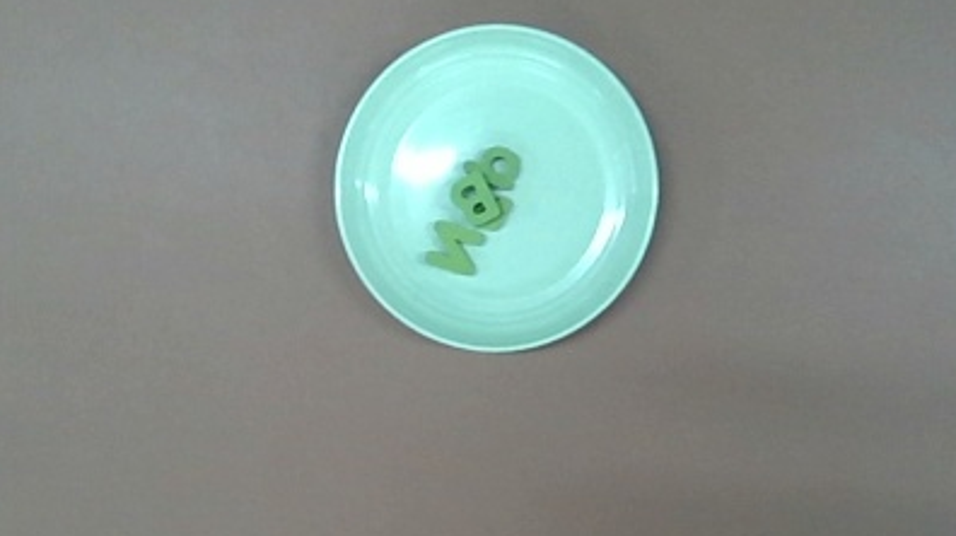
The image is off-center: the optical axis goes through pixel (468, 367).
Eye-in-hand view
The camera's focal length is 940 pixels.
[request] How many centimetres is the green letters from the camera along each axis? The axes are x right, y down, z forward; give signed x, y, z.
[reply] (0.3, -9.7, 59.1)
